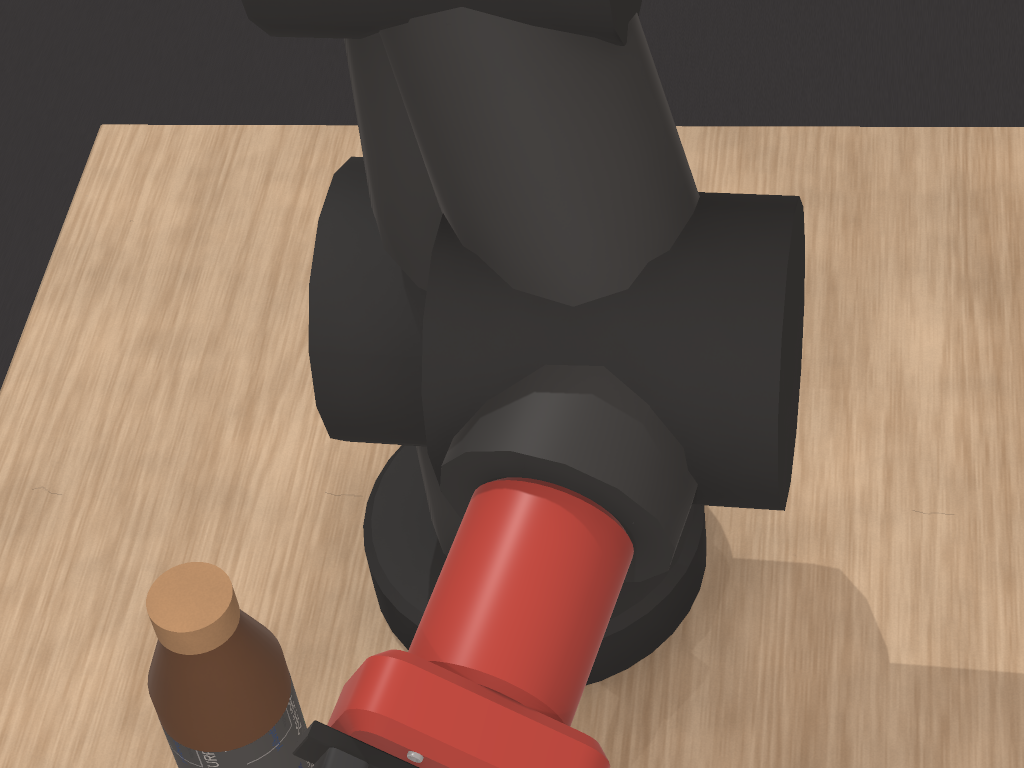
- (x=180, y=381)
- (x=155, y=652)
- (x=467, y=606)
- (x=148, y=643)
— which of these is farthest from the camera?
(x=180, y=381)

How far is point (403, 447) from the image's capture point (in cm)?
92.6

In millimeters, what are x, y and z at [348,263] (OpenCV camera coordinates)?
(-58, -42, 768)

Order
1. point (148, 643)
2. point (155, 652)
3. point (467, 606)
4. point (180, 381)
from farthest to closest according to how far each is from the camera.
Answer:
1. point (180, 381)
2. point (148, 643)
3. point (155, 652)
4. point (467, 606)

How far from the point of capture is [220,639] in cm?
74.3

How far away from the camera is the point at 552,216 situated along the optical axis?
0.692 meters

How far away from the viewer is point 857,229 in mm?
1036

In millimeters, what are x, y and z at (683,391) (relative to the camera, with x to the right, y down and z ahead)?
(55, 2, 696)

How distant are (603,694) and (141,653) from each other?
19.6 cm

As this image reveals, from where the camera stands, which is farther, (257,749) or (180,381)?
(180,381)

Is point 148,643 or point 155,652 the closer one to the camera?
point 155,652

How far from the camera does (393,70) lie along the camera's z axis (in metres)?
0.698

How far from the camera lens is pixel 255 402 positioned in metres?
1.002

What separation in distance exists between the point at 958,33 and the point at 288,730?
1447 mm

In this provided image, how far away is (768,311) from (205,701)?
0.782ft

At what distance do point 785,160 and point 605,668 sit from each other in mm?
319

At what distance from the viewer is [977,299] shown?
997 millimetres

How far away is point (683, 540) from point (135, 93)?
4.512ft

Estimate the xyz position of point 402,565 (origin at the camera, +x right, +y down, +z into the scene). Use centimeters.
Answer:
(-4.4, 7.4, 88.3)

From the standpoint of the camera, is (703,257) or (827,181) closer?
(703,257)

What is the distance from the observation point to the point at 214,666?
0.749m

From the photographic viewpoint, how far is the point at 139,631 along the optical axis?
919mm
